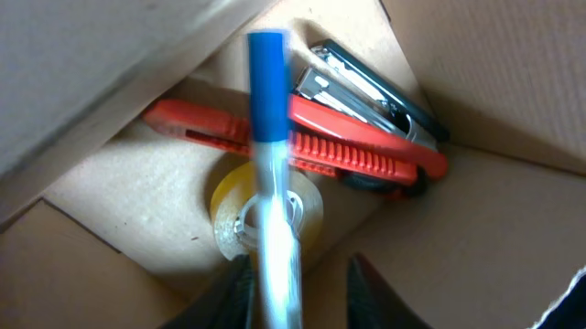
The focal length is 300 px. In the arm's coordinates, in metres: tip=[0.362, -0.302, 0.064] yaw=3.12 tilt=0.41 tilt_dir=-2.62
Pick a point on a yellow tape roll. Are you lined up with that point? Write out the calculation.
Yellow tape roll: pixel (233, 197)
Spot straight below the gripper: (253, 207)
Error right in the picture ≈ -0.009 m
Error up in the picture ≈ 0.006 m
Picture right, in the arm's axes = (cos(yaw), sin(yaw)) = (cos(3.12), sin(3.12)) = (-1.000, 0.022)
Picture up, in the arm's axes = (-sin(yaw), cos(yaw)) = (-0.022, -1.000)
Move = error right × picture right + error up × picture up = -0.009 × (-1.000, 0.022) + 0.006 × (-0.022, -1.000) = (0.009, -0.006) m
Goal = tip + move = (0.362, -0.302) + (0.009, -0.006) = (0.371, -0.308) m
Length of the move = √(0.009² + (-0.006)²) = 0.011 m
Lined up (within 0.02 m)? 0.011 < 0.02, so yes
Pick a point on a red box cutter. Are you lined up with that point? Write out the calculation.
Red box cutter: pixel (342, 146)
Spot straight below the gripper: (253, 207)
Error right in the picture ≈ 0.042 m
Error up in the picture ≈ 0.029 m
Picture right, in the arm's axes = (cos(yaw), sin(yaw)) = (cos(3.12), sin(3.12)) = (-1.000, 0.022)
Picture up, in the arm's axes = (-sin(yaw), cos(yaw)) = (-0.022, -1.000)
Move = error right × picture right + error up × picture up = 0.042 × (-1.000, 0.022) + 0.029 × (-0.022, -1.000) = (-0.043, -0.028) m
Goal = tip + move = (0.362, -0.302) + (-0.043, -0.028) = (0.319, -0.330) m
Length of the move = √((-0.043)² + (-0.028)²) = 0.051 m
Lined up (within 0.02 m)? 0.051 ≥ 0.02, so no
